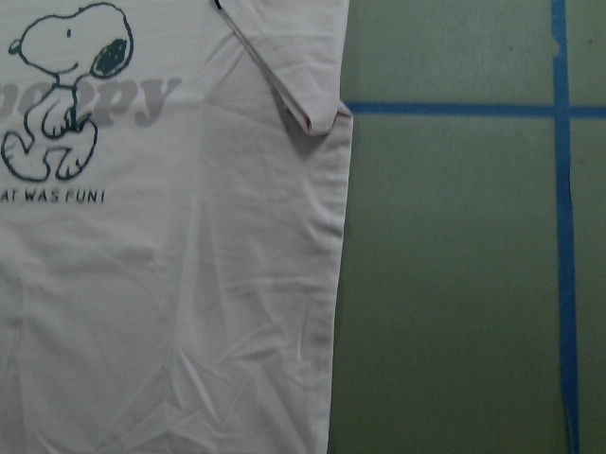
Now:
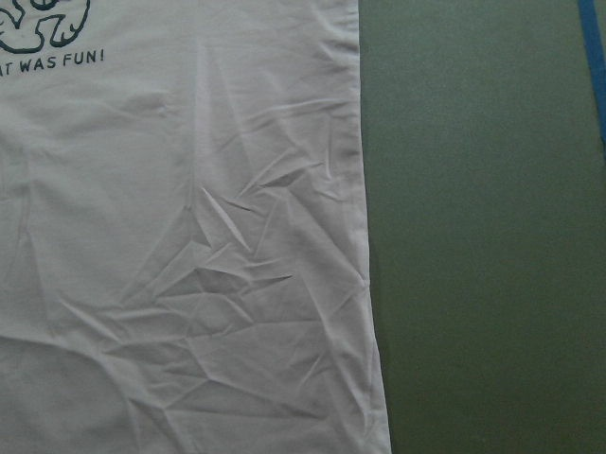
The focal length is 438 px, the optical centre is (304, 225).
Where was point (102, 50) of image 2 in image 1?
[103, 192]
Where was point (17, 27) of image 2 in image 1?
[26, 154]
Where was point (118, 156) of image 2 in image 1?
[107, 304]
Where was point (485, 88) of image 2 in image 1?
[452, 293]
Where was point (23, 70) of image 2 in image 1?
[27, 199]
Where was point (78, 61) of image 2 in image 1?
[79, 199]
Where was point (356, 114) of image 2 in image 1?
[332, 301]
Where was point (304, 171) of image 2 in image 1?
[276, 350]
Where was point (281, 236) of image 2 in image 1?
[248, 412]
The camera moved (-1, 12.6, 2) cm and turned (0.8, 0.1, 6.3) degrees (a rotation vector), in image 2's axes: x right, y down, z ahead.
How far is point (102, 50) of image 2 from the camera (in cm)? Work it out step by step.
Match in image 1: (103, 192)
Lens distortion: small
With the camera's turn undone = (103, 192) rotated by (-0.8, -0.1, -6.3) degrees = (100, 220)
Shift in y = 220 - 50 = 170 px
Pixels from centre = 220 - 225 = -5 px
Depth = (focal length * move down - pixels from centre * move ahead) / shift = (438 * 12.6 - (-5) * 2) / 170 = (5518.8 - (-10)) / 170 = 5528.8 / 170 = 32.5 cm
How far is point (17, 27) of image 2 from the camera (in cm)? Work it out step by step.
Match in image 1: (26, 154)
Lens distortion: small
With the camera's turn undone = (26, 154) rotated by (-0.8, -0.1, -6.3) degrees = (20, 191)
Shift in y = 191 - 27 = 164 px
Pixels from centre = 191 - 225 = -34 px
Depth = (focal length * move down - pixels from centre * move ahead) / shift = (438 * 12.6 - (-34) * 2) / 164 = (5518.8 - (-68)) / 164 = 5586.8 / 164 = 34.1 cm
